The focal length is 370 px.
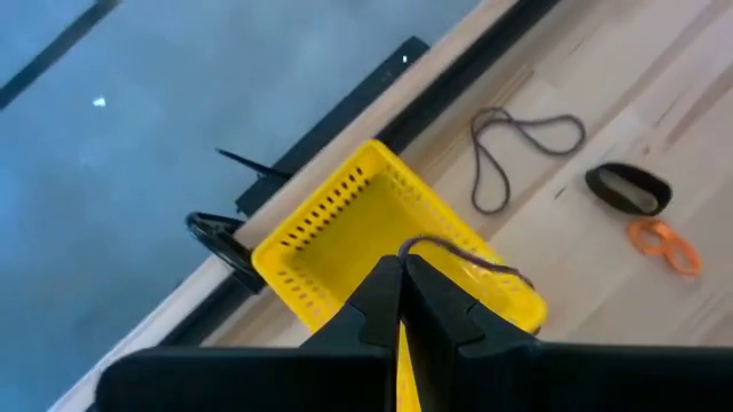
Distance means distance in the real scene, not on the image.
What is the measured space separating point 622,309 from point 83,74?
63.81 inches

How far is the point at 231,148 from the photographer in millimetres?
1169

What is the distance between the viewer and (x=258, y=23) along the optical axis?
121.5 centimetres

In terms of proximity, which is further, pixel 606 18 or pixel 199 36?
pixel 199 36

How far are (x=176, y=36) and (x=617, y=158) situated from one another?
4.542 ft

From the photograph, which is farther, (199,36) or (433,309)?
(199,36)

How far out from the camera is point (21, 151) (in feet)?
4.093

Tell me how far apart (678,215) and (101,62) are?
1.595 metres

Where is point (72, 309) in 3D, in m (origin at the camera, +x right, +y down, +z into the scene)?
(-0.932, 0.316, 1.154)

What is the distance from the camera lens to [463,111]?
0.295 metres

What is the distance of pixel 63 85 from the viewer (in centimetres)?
126.3

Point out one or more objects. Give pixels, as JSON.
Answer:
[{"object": "thin olive-tan rubber band", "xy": [460, 254]}]

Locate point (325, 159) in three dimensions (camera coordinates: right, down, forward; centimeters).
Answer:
(-3.5, -4.0, 30.0)

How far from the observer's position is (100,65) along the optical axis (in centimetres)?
125.6

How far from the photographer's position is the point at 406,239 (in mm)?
284

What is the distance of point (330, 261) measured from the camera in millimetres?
287

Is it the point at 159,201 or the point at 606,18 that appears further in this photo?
the point at 159,201

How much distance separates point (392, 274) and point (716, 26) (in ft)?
1.192
